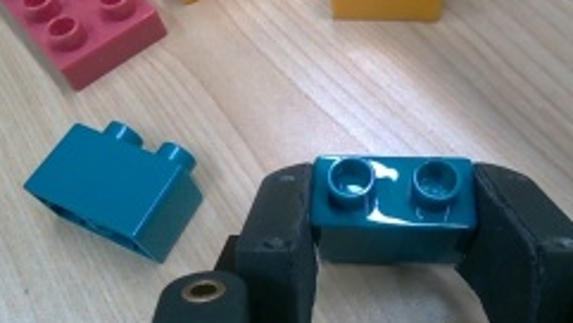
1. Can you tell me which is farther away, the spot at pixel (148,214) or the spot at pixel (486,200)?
spot at pixel (148,214)
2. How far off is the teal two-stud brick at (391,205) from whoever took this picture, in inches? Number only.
3.4
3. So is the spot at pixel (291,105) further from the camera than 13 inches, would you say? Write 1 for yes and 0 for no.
0
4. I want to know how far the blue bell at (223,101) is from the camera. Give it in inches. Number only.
Not in frame.
